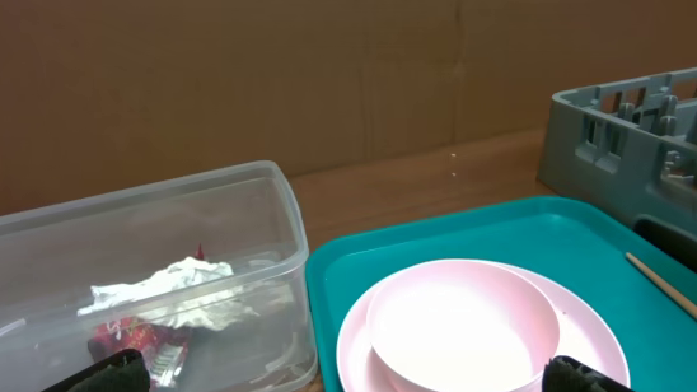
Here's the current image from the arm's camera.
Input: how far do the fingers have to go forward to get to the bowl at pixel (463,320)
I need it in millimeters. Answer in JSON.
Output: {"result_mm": 180}
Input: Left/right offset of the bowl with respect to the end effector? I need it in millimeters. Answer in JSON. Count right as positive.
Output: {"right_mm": 89}
